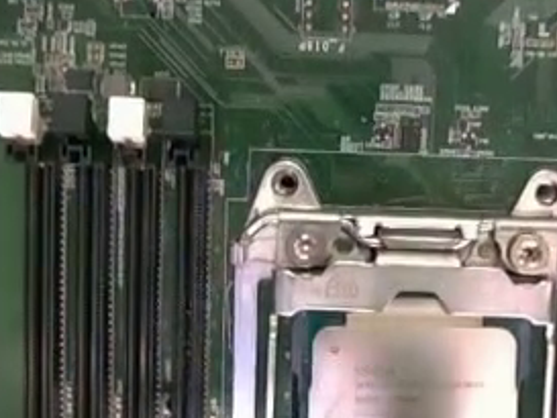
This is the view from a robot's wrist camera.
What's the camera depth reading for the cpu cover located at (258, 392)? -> roughly 6.9 in
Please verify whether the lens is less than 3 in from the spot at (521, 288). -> no
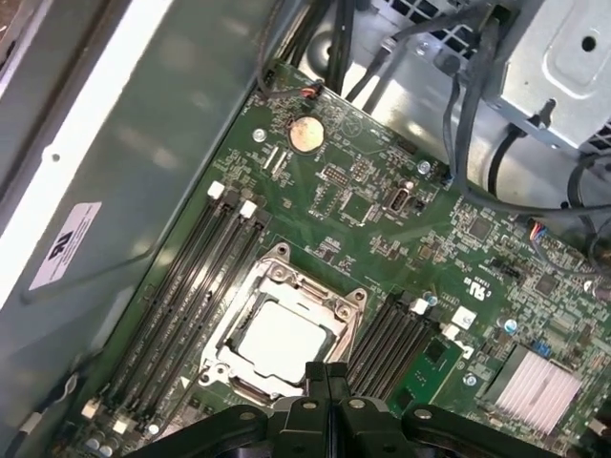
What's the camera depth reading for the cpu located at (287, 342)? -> roughly 9.0 in
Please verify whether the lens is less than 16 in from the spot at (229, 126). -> yes
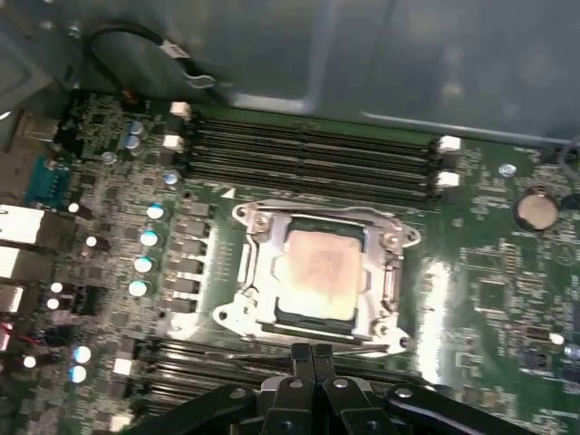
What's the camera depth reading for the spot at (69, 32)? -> roughly 6.5 in
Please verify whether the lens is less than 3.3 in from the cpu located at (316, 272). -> no
